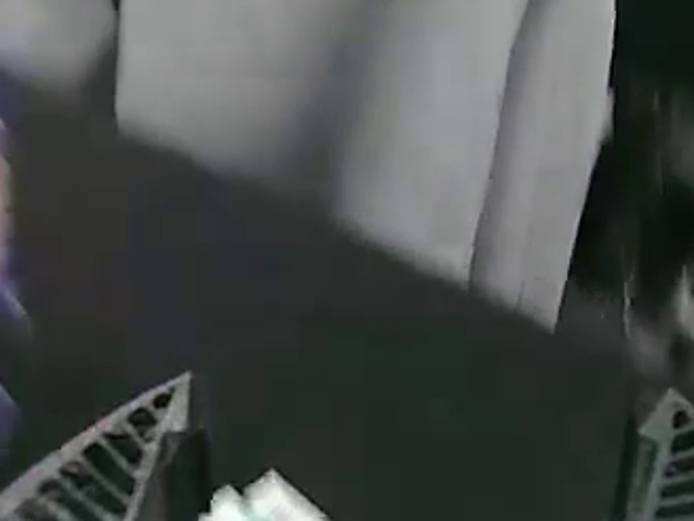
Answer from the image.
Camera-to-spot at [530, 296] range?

It's about 67.8 centimeters away.

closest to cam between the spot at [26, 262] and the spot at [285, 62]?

I'd say the spot at [26, 262].

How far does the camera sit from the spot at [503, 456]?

Looks like 41.1 centimeters.

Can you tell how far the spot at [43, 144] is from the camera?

It's roughly 49.5 centimeters from the lens.

